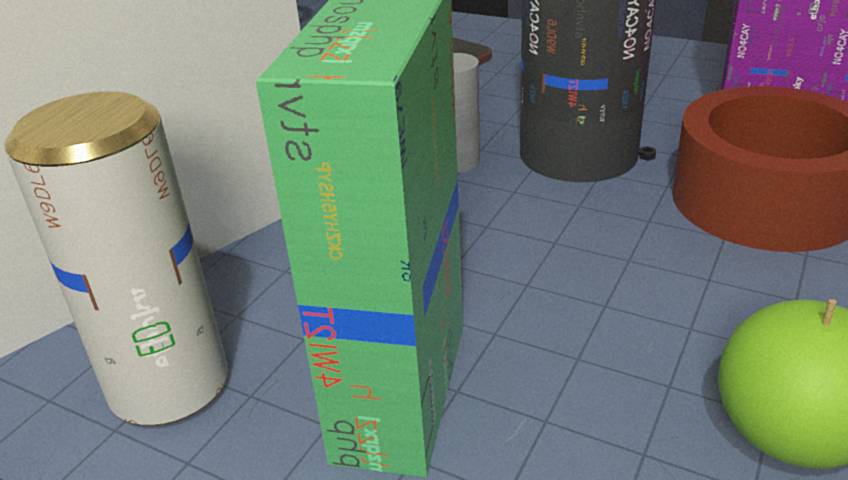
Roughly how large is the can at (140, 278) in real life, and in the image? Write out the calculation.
Real span ≈ 13.8 cm
Edge pixels: (68, 97), (194, 413)
Apparent span = √((194 − 68)² + (413 − 97)²) = 340 px
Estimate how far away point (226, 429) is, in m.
0.333
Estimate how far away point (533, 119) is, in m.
0.477
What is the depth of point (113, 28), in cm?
35.5
